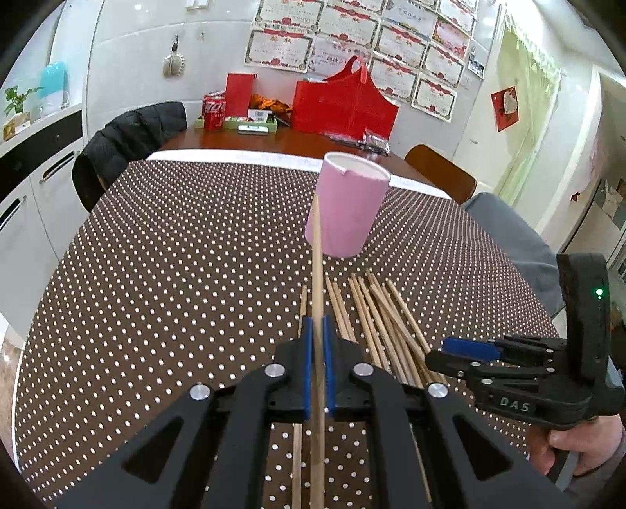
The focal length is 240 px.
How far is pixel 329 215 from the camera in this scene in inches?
10.48

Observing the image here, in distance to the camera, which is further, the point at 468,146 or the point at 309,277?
the point at 468,146

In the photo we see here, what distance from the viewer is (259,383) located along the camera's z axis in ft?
0.23

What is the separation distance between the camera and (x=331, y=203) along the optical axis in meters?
0.26

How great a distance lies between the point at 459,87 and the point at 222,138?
4.179ft

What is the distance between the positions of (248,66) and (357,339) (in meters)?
1.09

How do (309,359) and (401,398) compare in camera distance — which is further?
(309,359)

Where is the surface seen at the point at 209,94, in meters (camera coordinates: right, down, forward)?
(-0.358, -0.565, 0.613)

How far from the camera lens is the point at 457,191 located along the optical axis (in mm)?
772

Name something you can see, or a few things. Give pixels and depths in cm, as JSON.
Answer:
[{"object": "pink cup", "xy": [348, 207], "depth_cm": 25.3}]

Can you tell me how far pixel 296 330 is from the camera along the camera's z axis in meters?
0.21

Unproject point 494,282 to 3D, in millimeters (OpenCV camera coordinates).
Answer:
(331, 37, 353)

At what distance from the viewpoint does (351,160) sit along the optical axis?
278 mm

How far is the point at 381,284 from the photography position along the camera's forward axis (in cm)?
28.1

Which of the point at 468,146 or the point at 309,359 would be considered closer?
the point at 309,359

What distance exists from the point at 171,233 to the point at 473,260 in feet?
1.62

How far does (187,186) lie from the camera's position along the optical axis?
346 mm

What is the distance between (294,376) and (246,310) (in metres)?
0.15
